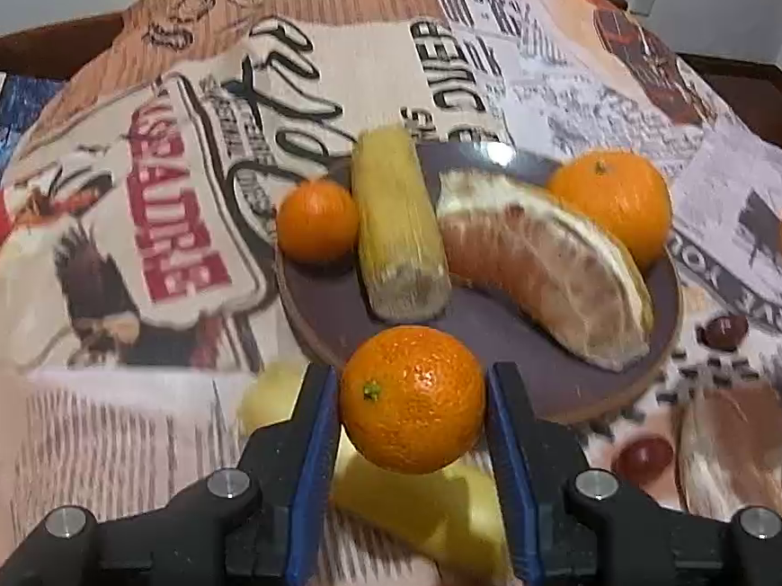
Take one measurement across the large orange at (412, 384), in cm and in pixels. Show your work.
True span ≈ 3.2 cm
Opposite edges: (412, 325), (412, 473)
Span in pixels = 473 - 325 = 148 px
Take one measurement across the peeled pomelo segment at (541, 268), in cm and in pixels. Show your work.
True span ≈ 4.9 cm
Opposite edges: (518, 305), (577, 213)
Span in pixels = √((577 - 518)² + (305 - 213)²) = 109 px
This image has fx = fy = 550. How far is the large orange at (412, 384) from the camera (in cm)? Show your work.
Depth = focal length × true span / span in pixels = 550 × 3.2 / 148 = 11.9 cm
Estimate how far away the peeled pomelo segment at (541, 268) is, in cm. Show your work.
Depth = focal length × true span / span in pixels = 550 × 4.9 / 109 = 24.7 cm
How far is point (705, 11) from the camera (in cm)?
173.0
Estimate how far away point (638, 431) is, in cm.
21.5
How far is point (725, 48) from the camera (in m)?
1.883
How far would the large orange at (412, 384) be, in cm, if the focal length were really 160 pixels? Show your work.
Depth = focal length × true span / span in pixels = 160 × 3.2 / 148 = 3.5 cm
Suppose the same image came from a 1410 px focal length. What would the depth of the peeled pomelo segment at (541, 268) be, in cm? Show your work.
Depth = focal length × true span / span in pixels = 1410 × 4.9 / 109 = 63.4 cm
